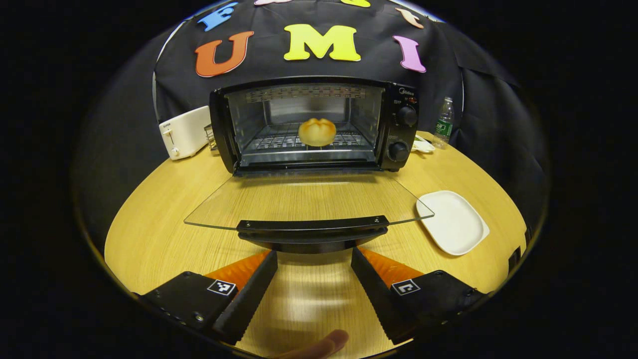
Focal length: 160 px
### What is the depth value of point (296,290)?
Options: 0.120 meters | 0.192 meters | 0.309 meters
0.120 meters

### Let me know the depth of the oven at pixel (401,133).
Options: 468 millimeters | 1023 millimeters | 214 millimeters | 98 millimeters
214 millimeters

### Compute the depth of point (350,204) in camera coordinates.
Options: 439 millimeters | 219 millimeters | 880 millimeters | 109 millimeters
219 millimeters

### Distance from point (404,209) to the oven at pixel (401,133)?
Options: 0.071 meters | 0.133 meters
0.133 meters

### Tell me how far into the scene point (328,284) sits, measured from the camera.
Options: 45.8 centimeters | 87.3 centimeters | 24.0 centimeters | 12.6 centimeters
12.6 centimeters

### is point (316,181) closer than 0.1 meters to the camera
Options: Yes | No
No

